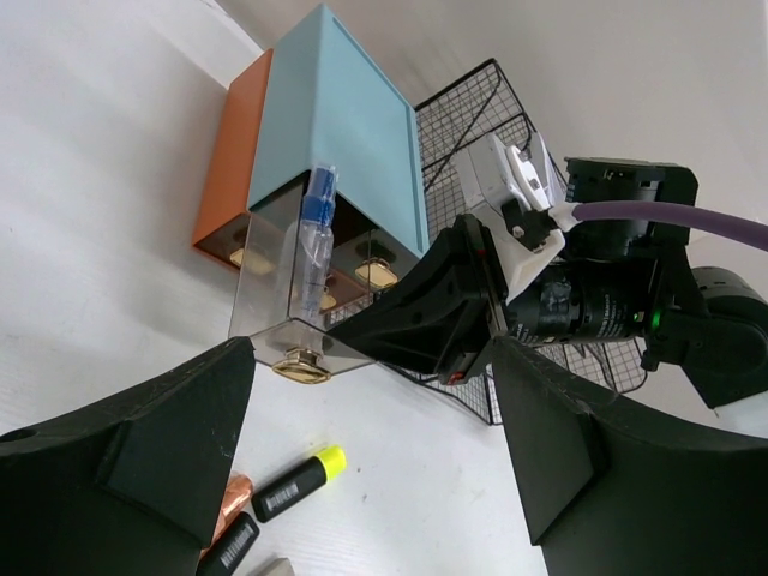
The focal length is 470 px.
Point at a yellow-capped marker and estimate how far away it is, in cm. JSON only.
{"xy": [289, 489], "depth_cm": 38.5}
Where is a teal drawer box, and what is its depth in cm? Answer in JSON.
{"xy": [334, 111], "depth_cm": 39.1}
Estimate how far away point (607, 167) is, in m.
0.272
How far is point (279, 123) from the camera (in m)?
0.394
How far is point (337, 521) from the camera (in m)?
0.432
